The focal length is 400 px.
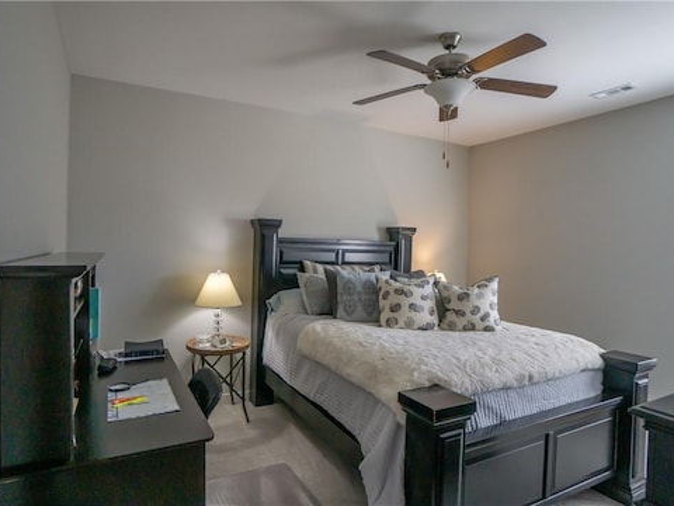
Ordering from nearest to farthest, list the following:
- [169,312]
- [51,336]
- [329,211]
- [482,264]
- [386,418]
[51,336], [386,418], [169,312], [329,211], [482,264]

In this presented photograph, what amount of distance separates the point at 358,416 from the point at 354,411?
44 mm

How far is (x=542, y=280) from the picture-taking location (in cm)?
420

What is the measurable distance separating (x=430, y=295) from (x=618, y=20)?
6.44 feet

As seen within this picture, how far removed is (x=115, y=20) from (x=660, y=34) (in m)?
3.11

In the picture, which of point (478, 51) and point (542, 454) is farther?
point (478, 51)

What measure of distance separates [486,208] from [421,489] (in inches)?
148

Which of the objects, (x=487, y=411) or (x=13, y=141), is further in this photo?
(x=487, y=411)

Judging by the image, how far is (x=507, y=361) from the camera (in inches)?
82.8

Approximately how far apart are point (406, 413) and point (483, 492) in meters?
0.55

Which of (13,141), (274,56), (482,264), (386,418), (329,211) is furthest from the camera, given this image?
(482,264)

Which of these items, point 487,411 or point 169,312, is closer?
point 487,411

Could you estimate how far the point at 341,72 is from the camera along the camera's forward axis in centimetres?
290

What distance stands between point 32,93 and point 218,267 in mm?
2071

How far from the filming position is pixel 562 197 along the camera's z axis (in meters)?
4.01

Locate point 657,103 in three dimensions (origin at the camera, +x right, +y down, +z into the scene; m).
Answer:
(2.57, -1.20, 3.34)

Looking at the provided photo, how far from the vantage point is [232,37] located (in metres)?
2.40

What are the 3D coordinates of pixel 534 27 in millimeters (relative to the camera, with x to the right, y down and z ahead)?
(1102, -1265, 2303)

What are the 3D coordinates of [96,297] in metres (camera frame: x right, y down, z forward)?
(-1.22, 0.22, 1.98)

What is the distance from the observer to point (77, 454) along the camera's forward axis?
3.64 ft

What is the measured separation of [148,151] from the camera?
3.20 metres

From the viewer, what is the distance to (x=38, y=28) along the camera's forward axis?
5.45ft

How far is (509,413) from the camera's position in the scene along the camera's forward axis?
6.59 feet
